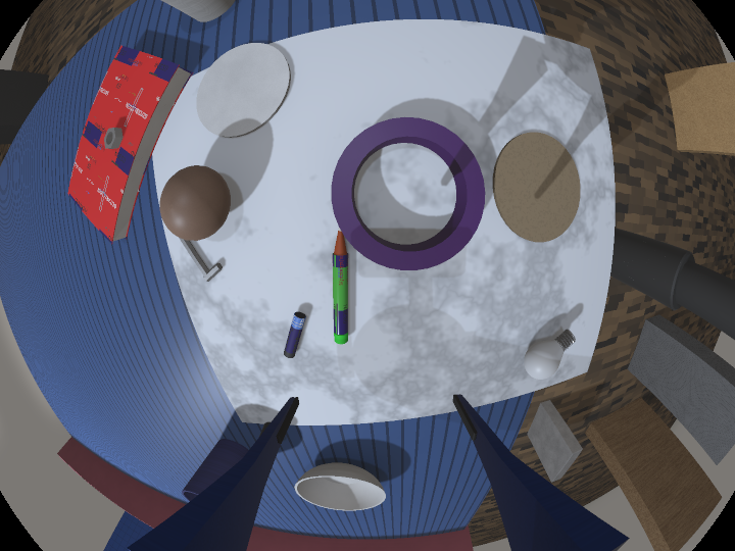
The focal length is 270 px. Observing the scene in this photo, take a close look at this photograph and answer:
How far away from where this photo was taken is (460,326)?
0.218 metres

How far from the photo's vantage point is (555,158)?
0.544ft

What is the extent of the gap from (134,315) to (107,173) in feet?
0.543

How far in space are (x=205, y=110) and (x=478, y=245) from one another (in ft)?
0.817

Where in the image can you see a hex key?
[200, 262]

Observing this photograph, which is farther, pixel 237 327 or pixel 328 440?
pixel 328 440

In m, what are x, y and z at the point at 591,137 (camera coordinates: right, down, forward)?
(0.207, -0.128, 0.159)

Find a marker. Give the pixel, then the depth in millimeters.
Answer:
[340, 290], 197 millimeters

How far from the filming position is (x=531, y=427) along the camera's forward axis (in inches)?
45.63

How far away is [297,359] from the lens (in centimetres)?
23.2

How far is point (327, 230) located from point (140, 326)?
0.262 m

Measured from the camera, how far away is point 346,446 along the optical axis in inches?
10.78

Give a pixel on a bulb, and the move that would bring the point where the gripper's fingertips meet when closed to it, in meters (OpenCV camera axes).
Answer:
[547, 355], offset (0.159, 0.014, 0.080)

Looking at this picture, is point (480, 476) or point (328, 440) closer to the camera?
point (328, 440)

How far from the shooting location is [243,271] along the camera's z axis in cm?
20.6

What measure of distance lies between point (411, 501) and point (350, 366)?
0.327 metres

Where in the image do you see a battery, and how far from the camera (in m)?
[294,335], 0.212 m

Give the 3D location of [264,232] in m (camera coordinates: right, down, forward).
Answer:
(-0.081, -0.034, 0.196)

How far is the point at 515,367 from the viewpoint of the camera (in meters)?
0.233

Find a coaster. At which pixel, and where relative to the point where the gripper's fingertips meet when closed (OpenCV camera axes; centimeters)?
[536, 187], offset (13.2, -13.0, 6.2)

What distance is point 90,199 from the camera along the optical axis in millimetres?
161

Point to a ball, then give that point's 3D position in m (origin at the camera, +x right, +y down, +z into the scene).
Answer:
(195,203), at (-0.109, -0.046, 0.140)

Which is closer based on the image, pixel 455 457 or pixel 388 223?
pixel 388 223
